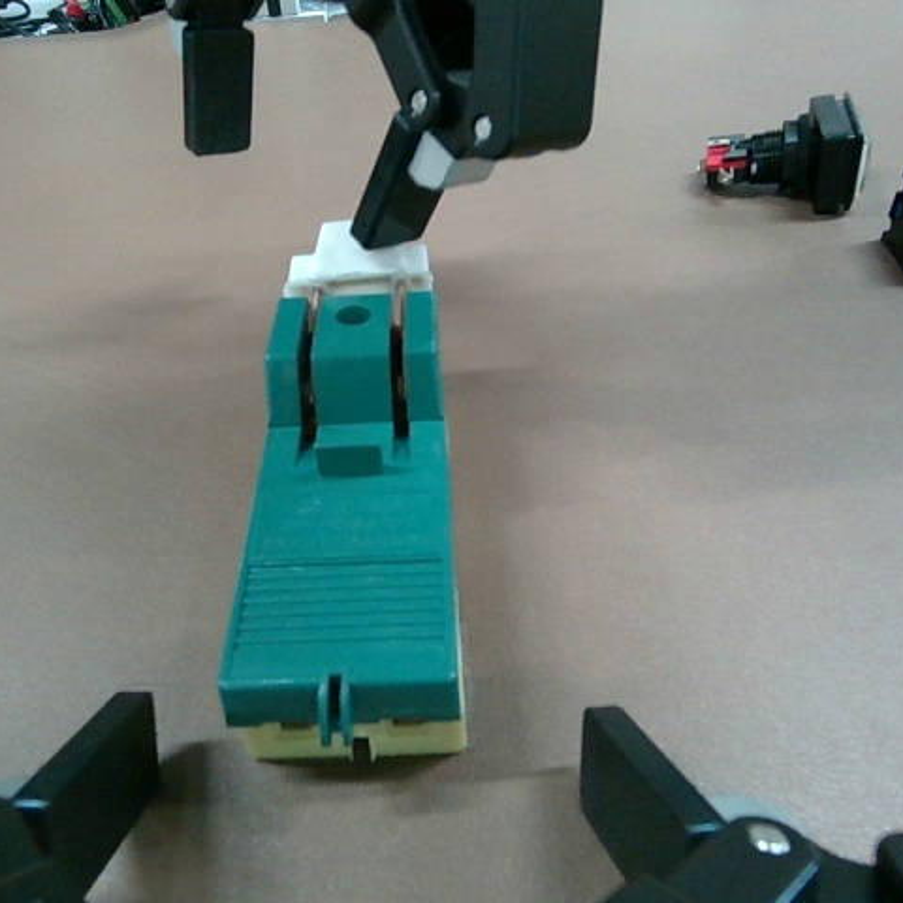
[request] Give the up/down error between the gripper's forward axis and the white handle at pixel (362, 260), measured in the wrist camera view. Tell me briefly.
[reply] Shift 0.113 m up to line up.
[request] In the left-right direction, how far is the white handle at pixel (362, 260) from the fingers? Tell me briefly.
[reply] I'd say 0.005 m to the left.
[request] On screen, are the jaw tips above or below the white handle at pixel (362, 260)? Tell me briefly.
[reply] The jaw tips appear below the white handle at pixel (362, 260) in the photo.
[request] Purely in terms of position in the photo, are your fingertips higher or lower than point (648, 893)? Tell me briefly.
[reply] The fingertips are higher in the photo.
